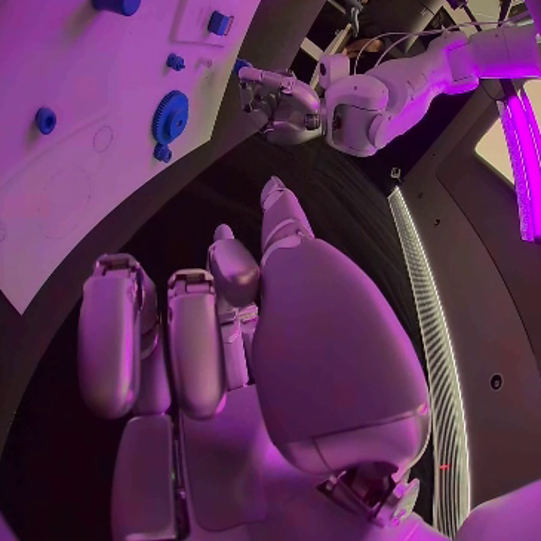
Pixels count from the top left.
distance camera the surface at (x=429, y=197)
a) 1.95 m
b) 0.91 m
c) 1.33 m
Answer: a
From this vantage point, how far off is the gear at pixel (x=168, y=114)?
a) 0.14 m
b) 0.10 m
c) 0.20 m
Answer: c
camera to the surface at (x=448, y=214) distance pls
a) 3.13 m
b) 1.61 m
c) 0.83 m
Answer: b
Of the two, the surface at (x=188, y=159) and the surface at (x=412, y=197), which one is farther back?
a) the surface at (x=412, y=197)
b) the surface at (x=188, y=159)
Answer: a
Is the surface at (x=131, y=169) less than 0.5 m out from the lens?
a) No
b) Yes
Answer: b
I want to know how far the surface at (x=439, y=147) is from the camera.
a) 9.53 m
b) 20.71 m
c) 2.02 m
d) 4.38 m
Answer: c
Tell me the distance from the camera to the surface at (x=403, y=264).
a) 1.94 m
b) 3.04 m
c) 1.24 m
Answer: a
